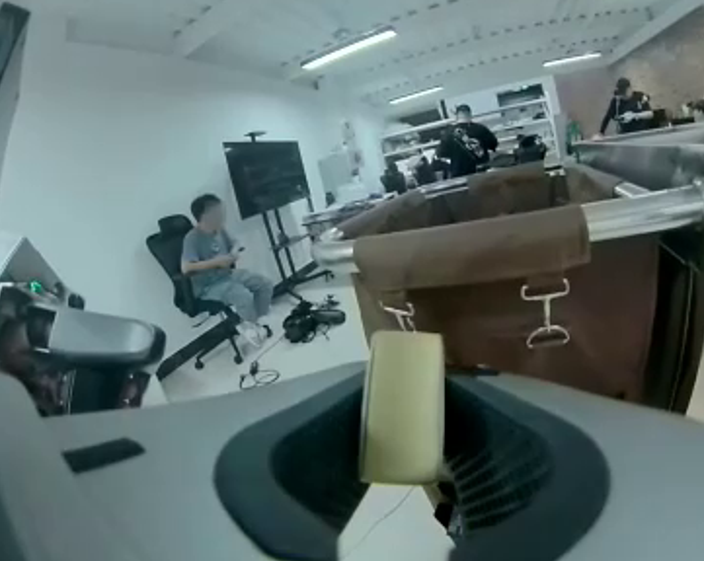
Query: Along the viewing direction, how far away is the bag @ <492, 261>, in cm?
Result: 16.5 cm.
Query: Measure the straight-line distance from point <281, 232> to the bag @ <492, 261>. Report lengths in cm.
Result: 363.5 cm.
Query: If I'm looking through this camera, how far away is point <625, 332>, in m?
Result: 0.165 m.
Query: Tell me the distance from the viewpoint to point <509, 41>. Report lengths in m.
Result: 2.787 m.
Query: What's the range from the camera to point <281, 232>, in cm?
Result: 362.7 cm.
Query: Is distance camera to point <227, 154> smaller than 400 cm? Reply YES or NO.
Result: YES.
